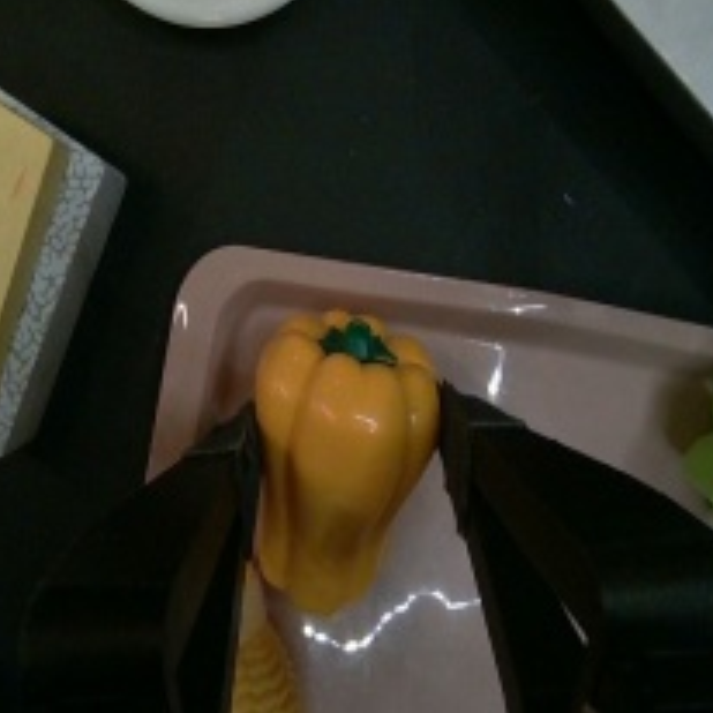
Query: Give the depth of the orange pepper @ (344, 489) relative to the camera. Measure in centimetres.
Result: The camera is 12.4 centimetres from the orange pepper @ (344, 489).
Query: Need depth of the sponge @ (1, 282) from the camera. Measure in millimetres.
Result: About 132 millimetres.
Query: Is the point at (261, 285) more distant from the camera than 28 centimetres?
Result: No
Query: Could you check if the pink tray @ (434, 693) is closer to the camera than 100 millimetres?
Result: No
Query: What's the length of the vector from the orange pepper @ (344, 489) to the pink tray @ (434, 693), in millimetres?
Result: Roughly 90 millimetres.
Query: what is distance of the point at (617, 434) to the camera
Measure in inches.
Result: The camera is 7.2 inches from the point at (617, 434).
